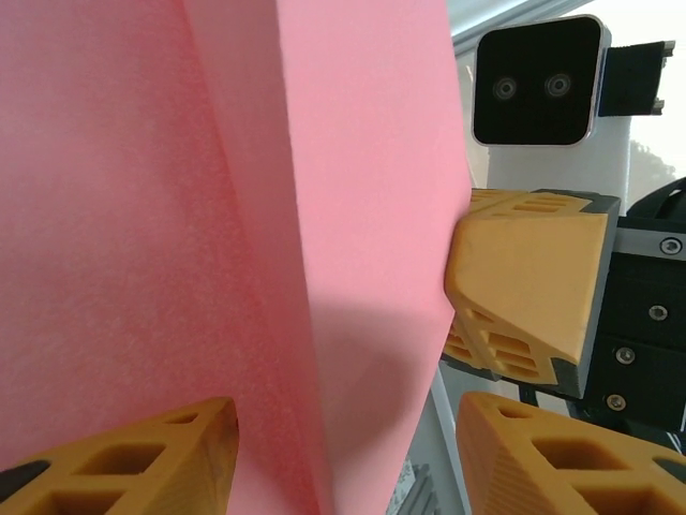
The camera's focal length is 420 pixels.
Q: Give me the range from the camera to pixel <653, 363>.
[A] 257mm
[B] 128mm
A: [B] 128mm
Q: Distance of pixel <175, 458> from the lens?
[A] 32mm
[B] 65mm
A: [B] 65mm
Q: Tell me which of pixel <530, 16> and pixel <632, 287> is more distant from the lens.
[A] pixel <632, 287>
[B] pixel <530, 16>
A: [B] pixel <530, 16>
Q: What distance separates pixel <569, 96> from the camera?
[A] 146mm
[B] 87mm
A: [A] 146mm
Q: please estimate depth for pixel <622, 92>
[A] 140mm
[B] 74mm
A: [A] 140mm
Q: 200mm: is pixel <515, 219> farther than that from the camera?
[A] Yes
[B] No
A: [B] No
